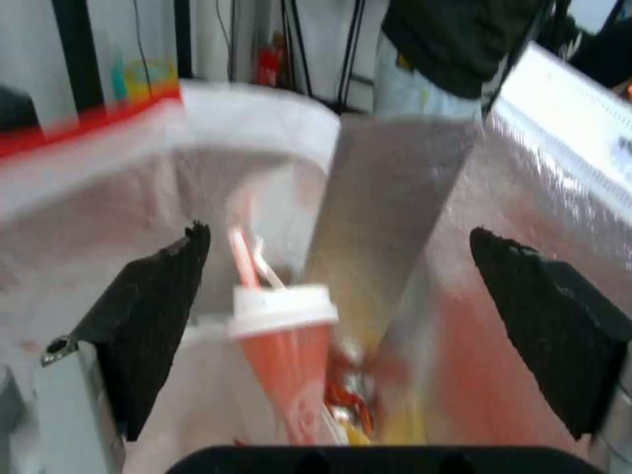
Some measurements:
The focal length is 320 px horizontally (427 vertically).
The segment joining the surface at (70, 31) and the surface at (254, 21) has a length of 1387 mm.
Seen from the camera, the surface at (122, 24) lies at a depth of 771 mm.
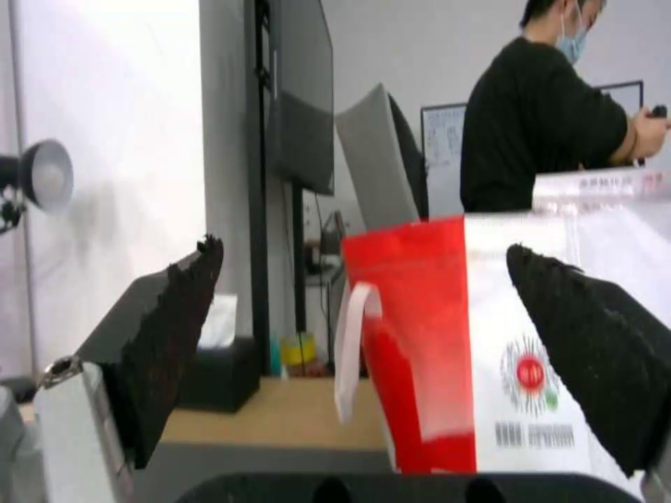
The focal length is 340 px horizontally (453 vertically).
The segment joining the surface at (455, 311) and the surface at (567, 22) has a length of 1288 mm.
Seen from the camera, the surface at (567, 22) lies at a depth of 1148 mm.
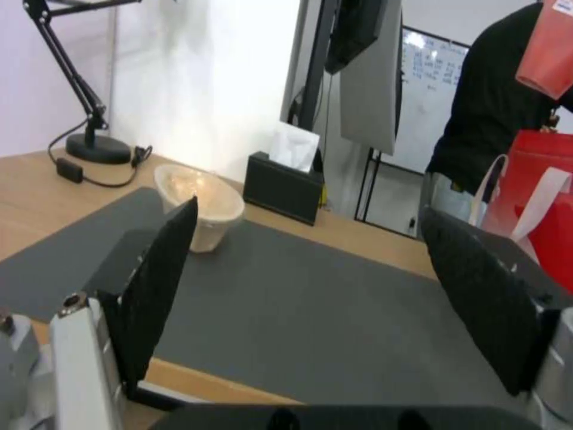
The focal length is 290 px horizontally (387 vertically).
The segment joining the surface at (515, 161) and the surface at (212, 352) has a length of 517 mm.
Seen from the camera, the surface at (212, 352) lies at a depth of 313 mm.
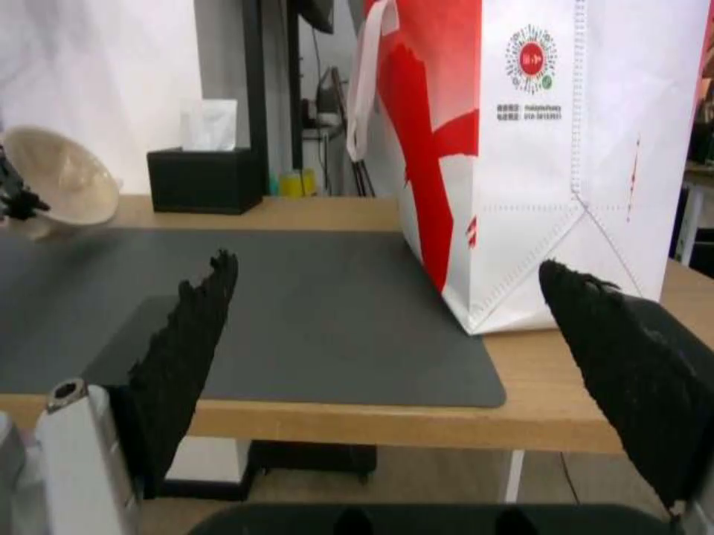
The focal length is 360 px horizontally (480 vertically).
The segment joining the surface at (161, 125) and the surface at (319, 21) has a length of 783 mm.
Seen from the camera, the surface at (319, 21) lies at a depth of 1408 mm.
